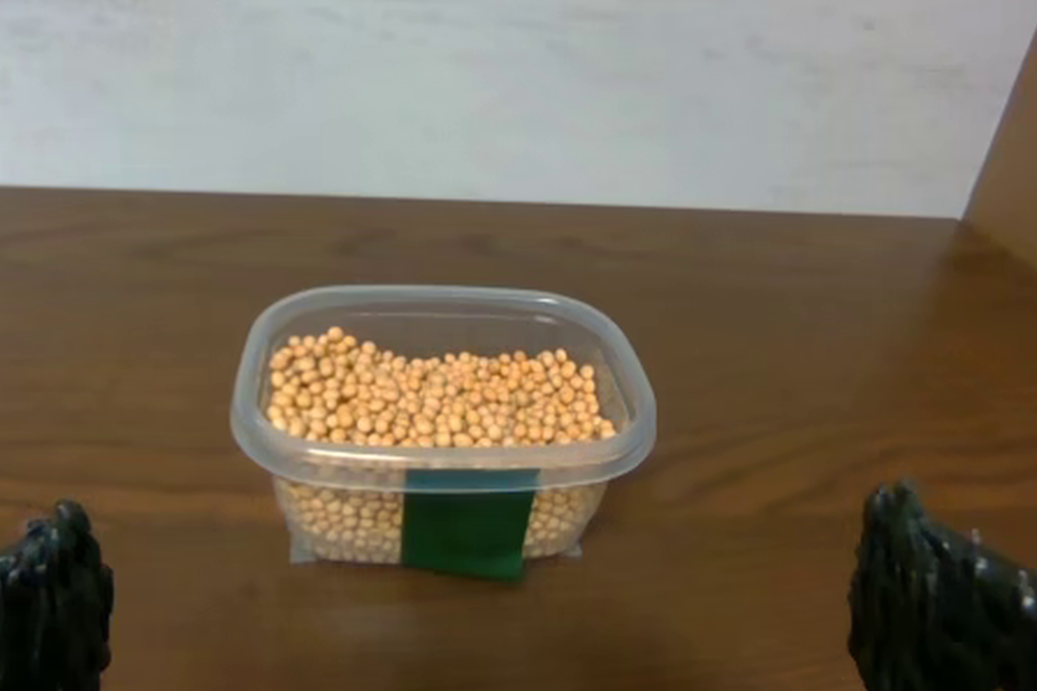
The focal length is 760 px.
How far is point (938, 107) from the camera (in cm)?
63.7
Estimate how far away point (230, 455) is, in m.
0.348
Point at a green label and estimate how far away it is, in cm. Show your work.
Pixel: (462, 525)
Opposite edges: (404, 525), (527, 525)
Size in the image = 527 - 404 = 123 px
Real size ≈ 4.5 cm
Distance = focal length * real size / size in the image = 760 * 4.5 / 123 = 27.8 cm
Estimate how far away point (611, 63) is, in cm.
58.4
